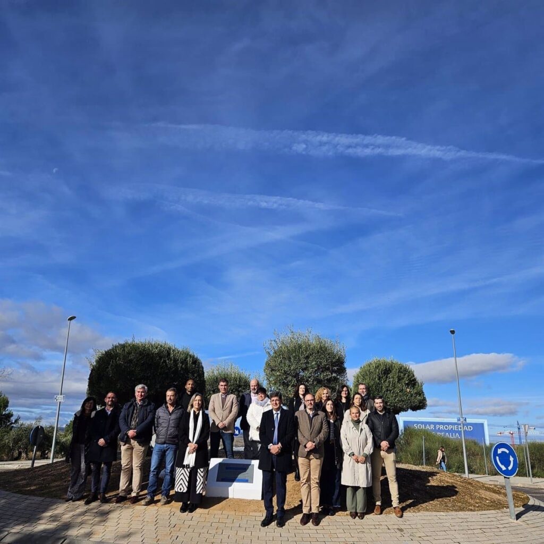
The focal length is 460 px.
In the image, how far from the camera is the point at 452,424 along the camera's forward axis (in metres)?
33.7

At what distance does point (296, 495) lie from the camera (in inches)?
348

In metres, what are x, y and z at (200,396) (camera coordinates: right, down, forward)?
(-1.34, 2.33, 8.62)

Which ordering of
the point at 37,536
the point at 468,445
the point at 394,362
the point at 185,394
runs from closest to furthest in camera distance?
1. the point at 37,536
2. the point at 185,394
3. the point at 394,362
4. the point at 468,445

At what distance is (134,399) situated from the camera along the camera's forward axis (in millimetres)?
9086

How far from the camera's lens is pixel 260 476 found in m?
8.98

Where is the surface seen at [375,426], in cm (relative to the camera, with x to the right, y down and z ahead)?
(196, 293, 868)

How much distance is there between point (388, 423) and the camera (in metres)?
8.73

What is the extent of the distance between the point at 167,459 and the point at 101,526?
5.22 ft

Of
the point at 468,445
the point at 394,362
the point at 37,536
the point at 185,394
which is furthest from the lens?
the point at 468,445

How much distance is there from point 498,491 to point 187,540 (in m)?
8.91

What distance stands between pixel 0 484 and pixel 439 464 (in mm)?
20896

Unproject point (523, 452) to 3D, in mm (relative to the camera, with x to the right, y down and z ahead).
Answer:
(15861, 11430, 29031)

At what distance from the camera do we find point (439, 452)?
939 inches

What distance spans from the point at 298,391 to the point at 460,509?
12.7 feet

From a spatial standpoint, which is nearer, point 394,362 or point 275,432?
point 275,432

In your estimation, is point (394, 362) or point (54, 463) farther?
point (394, 362)

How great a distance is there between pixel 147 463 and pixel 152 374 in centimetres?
397

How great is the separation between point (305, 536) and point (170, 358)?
31.3 ft

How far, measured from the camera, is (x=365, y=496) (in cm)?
816

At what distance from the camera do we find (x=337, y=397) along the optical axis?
11242 mm

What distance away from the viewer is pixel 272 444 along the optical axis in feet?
25.6

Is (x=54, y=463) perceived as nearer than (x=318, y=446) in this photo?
No
